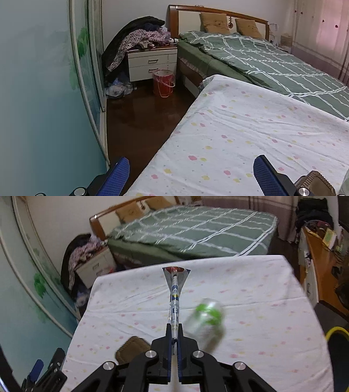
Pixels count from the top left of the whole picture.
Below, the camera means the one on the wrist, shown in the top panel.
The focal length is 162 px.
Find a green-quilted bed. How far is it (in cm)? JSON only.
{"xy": [269, 65], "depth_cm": 134.1}
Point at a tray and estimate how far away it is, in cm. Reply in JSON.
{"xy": [316, 184], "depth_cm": 14.2}
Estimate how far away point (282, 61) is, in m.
1.594
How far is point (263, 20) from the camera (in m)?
2.386
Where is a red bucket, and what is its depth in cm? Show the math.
Location: (163, 82)
Edge pixels: (153, 83), (174, 83)
Span in pixels = 174 − 153 = 21 px
Physical span ≈ 23.5 cm
Depth = focal length × physical span / span in pixels = 162 × 23.5 / 21 = 181.3 cm
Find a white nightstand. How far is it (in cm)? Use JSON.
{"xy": [151, 63], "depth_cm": 175.5}
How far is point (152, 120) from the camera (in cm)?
148.4
